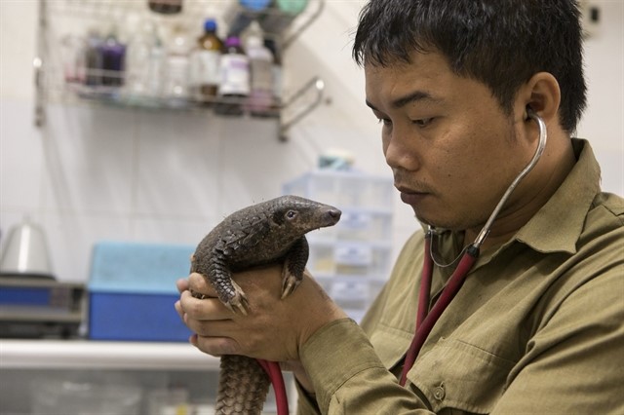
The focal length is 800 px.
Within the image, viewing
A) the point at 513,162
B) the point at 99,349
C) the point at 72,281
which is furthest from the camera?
the point at 72,281

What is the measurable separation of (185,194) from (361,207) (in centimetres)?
66

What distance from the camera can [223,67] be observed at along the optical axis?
2.65 meters

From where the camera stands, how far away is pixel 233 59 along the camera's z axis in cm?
262

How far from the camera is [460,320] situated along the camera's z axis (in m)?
1.09

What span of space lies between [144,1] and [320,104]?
2.47 feet

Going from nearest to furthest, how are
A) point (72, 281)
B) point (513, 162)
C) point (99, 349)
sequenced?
point (513, 162), point (99, 349), point (72, 281)

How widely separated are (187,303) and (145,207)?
1.79 meters

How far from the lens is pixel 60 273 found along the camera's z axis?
278cm

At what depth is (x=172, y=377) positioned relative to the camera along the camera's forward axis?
2.51 m

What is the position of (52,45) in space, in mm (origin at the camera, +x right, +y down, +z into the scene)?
(-919, -574, 2826)

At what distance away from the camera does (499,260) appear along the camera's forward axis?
1102 mm

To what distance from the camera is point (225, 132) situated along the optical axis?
2965mm

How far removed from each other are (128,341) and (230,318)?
4.80 ft

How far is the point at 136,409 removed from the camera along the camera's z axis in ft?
8.09

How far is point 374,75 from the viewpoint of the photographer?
107cm

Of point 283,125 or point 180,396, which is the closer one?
point 180,396

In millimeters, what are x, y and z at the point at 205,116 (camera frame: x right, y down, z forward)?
(-392, -335, 2936)

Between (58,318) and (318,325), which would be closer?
(318,325)

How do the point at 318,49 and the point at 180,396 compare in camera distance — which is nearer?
the point at 180,396

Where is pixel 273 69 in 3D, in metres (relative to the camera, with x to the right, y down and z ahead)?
(-0.14, -0.48, 2.80)

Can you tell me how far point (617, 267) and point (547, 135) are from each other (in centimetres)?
22

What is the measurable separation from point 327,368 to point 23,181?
79.7 inches
